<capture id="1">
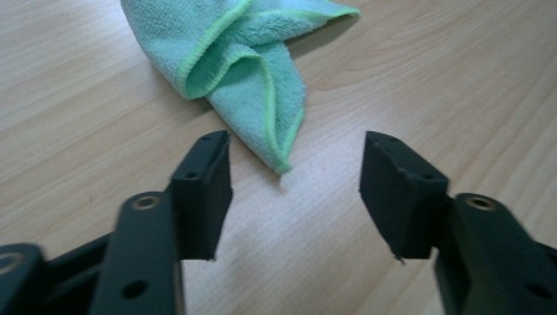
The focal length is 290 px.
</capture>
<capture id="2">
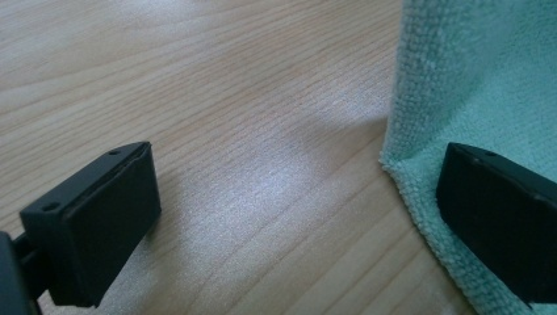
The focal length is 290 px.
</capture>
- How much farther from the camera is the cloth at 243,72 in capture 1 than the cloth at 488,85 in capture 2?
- 8.1 cm
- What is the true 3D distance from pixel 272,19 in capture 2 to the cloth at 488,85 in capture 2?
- 9.2 cm
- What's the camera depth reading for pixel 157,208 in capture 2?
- 9.3 cm
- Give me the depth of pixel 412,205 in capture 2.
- 8.8 cm
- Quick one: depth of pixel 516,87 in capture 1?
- 21.0 cm
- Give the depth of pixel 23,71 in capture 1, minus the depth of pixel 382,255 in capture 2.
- 10.4 cm
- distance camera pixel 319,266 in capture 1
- 14.3 cm
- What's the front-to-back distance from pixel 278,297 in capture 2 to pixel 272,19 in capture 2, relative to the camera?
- 4.5 cm
